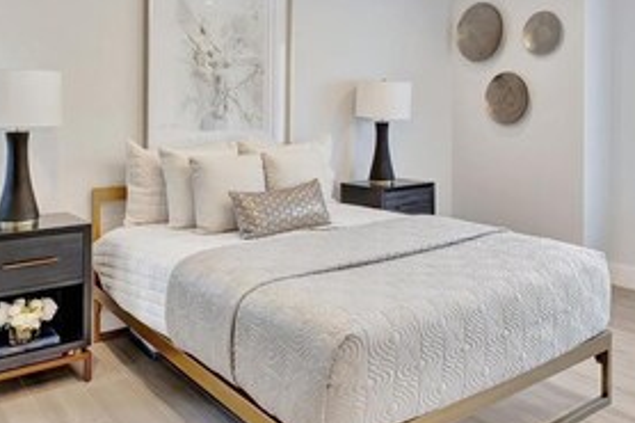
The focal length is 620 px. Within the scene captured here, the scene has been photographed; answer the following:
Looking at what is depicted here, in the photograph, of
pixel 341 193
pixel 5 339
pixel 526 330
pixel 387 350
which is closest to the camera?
pixel 387 350

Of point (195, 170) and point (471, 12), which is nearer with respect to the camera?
point (195, 170)

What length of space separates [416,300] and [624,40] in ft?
11.1

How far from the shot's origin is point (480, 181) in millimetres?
5270

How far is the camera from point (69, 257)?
317 cm

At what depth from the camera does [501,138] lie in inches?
198

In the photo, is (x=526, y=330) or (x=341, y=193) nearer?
(x=526, y=330)

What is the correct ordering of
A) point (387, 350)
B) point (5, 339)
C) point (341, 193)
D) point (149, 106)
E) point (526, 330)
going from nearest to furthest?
point (387, 350)
point (526, 330)
point (5, 339)
point (149, 106)
point (341, 193)

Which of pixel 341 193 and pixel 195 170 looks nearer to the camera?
pixel 195 170

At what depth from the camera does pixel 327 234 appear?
123 inches

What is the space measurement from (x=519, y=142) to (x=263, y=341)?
133 inches

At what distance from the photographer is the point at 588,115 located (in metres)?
4.42

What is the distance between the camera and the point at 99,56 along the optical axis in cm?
363

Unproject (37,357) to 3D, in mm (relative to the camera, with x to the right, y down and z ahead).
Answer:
(-1308, 658, 3140)

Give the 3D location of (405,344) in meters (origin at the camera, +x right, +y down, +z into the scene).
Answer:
(0.30, 0.42, 2.12)

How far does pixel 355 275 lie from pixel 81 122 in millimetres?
2044

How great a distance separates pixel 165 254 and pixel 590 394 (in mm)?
2110

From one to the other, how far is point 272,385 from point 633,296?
11.1ft

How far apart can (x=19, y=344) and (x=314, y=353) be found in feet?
5.98

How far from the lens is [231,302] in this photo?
2.39m

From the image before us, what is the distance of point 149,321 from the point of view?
9.94 feet

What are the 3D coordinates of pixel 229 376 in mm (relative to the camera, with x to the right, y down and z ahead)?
(-312, 579, 2409)

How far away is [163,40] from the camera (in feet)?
12.5
